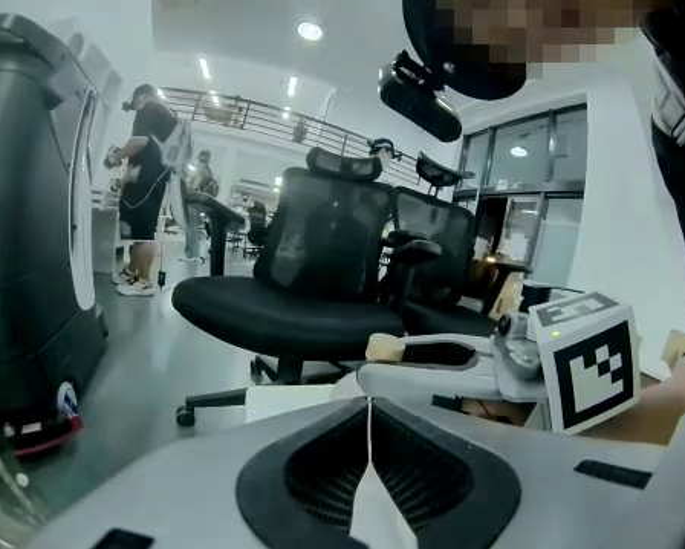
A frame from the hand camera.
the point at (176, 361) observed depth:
4 ft
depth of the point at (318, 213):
3 ft
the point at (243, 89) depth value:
18 ft
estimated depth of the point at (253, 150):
16 ft
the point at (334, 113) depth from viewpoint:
19 ft
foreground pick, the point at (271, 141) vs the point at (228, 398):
The point at (228, 398)
